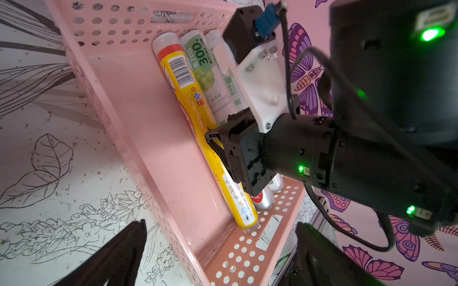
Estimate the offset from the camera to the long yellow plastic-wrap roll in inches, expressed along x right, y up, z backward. -2.8, 4.5, -8.5
